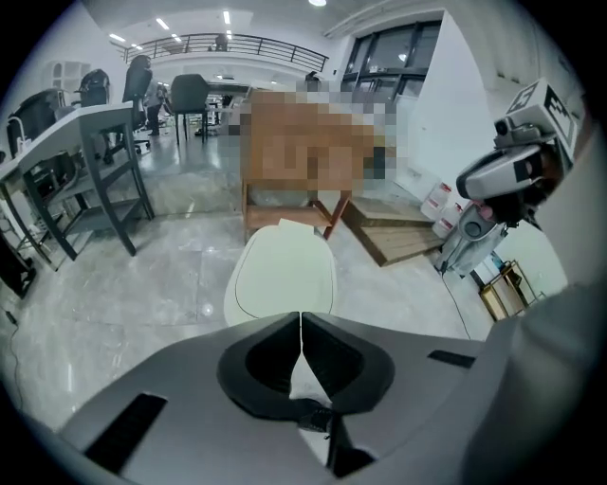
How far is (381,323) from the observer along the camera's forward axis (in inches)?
25.76

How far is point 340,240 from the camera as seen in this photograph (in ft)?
3.508

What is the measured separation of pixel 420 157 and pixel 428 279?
7.245 ft

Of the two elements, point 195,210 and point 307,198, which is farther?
point 307,198

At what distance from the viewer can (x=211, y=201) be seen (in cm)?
90.2

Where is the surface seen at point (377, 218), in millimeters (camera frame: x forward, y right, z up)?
(1097, 647, 215)

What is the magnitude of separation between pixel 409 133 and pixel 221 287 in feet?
11.588

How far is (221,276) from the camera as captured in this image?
657mm

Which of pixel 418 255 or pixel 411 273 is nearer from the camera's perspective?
pixel 411 273

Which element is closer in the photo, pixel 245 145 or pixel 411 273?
pixel 245 145

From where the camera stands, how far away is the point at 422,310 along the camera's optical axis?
75.2 centimetres

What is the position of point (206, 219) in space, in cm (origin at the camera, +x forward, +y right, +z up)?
(89.4, -65.3, 17.4)

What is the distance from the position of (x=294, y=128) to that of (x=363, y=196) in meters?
1.121

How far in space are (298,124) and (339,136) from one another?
189 mm

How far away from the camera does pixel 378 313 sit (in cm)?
69.7

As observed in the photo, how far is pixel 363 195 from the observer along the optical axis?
1353mm

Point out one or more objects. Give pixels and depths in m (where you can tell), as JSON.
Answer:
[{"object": "wooden pallet", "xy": [398, 236], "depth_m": 1.187}, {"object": "lid", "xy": [285, 275]}]

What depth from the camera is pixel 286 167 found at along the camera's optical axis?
553mm
